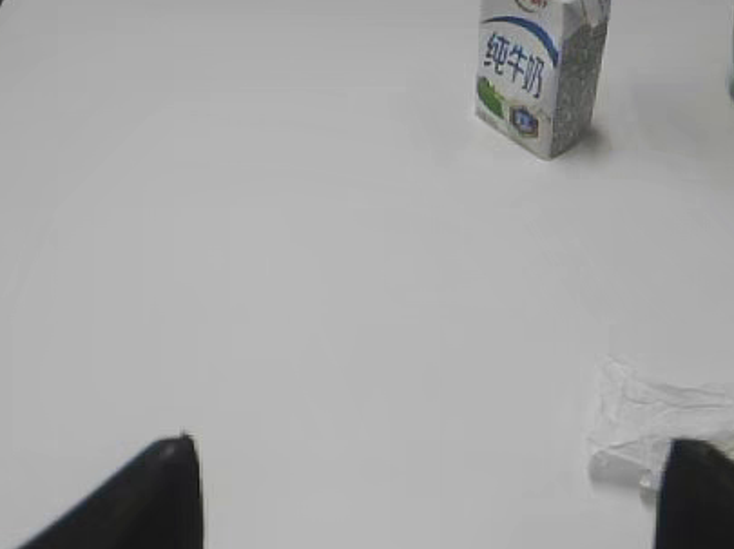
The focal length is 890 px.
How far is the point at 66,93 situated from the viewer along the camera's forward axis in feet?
1.96

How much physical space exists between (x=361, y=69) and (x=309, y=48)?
4.6 centimetres

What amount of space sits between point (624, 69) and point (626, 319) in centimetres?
21.2

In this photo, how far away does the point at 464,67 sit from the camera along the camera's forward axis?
589 mm

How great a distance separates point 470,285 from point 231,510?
0.542 feet

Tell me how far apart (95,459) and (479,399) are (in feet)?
0.58

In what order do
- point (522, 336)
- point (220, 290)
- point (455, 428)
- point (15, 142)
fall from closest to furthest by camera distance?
1. point (455, 428)
2. point (522, 336)
3. point (220, 290)
4. point (15, 142)

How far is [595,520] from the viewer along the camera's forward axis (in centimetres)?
36.9

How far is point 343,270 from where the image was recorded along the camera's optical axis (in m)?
0.47

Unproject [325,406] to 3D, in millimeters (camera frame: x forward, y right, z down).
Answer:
(417, -19, 62)

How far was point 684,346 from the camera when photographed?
0.42 m

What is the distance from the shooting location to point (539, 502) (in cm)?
37.6

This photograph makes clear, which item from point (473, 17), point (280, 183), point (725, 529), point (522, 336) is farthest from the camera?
point (473, 17)

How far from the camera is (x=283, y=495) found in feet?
1.27

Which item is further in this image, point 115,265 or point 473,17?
point 473,17

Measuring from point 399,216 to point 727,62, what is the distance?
0.830ft

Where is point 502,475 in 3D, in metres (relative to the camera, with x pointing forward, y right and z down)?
(0.386, 0.059, 0.088)

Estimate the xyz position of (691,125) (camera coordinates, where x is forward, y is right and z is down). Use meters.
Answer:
(0.532, 0.197, -0.090)

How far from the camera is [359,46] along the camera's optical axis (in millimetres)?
612

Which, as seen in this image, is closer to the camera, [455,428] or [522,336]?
[455,428]

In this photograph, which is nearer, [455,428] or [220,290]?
[455,428]

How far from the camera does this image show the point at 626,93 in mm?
558

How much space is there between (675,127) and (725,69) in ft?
0.23
